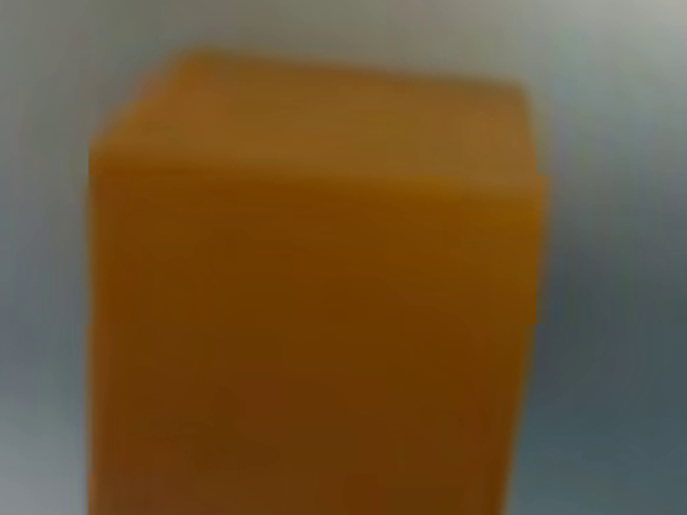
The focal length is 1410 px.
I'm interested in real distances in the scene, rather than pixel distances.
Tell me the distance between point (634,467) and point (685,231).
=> About 1.2 inches apart.
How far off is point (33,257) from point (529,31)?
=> My estimate is 2.5 inches.
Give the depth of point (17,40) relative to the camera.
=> That's 6.2 inches.
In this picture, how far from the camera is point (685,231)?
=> Estimated at 6.4 inches.
